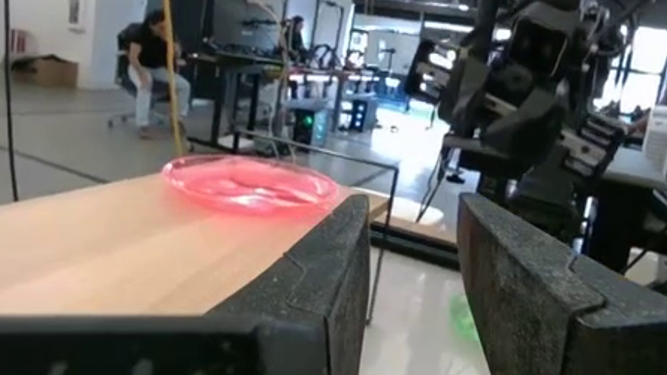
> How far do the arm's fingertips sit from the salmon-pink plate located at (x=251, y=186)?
around 15.4 inches
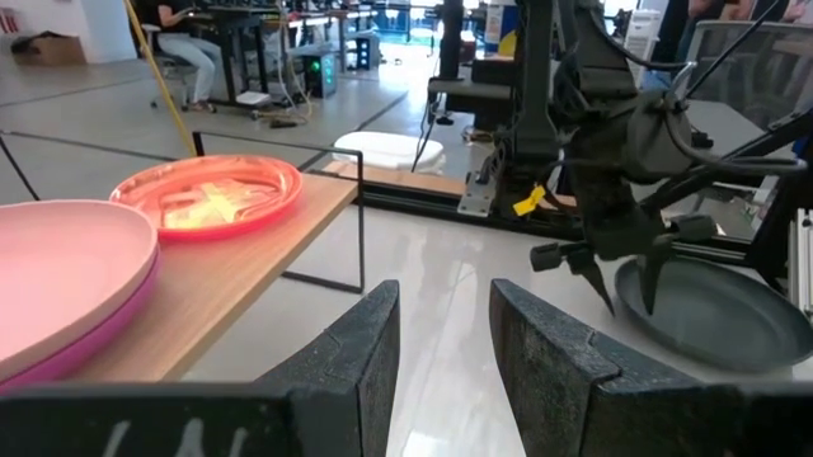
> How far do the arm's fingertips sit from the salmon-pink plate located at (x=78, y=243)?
around 13.2 inches
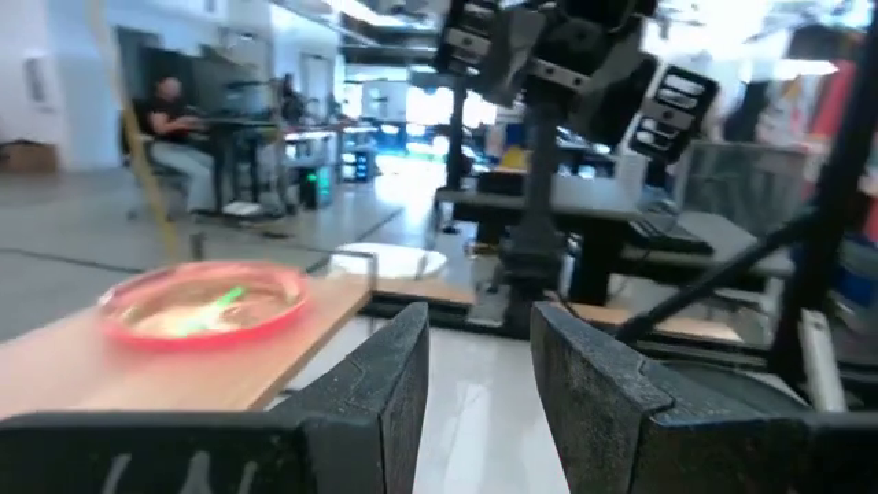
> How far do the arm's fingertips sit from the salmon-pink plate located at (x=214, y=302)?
around 13.6 inches
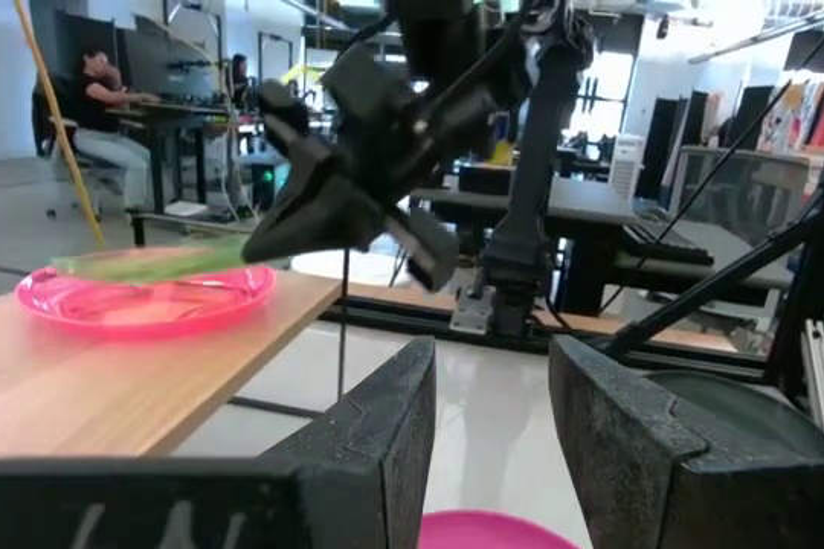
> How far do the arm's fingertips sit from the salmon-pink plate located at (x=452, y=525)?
around 11.0 inches
